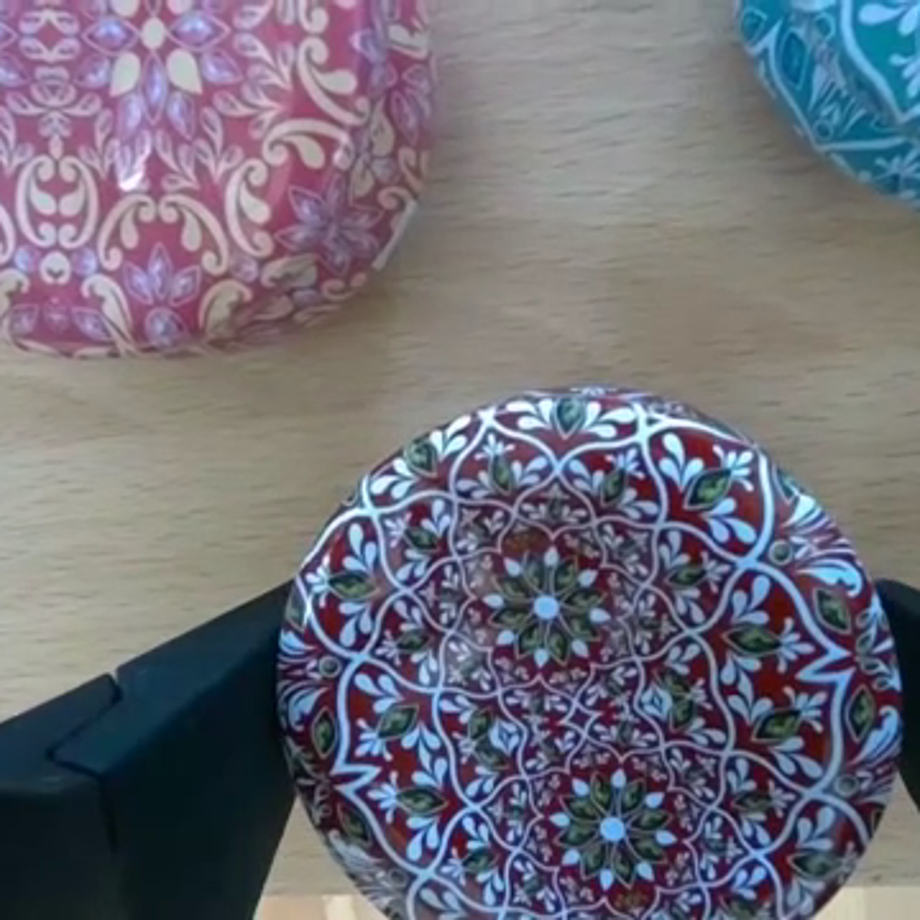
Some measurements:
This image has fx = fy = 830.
The dark red patterned tin @ 583,650 lies, in relation to the pink tin @ 111,154, on the right side of it in the image.
The dark red patterned tin @ 583,650 is the target; the vertical direction the pink tin @ 111,154 needs to travel in the image is down.
